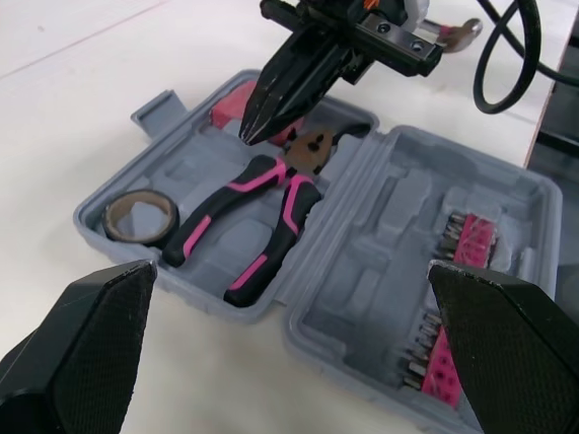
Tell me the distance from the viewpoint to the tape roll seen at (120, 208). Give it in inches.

9.4 inches

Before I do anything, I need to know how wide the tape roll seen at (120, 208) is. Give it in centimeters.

4.4 centimeters

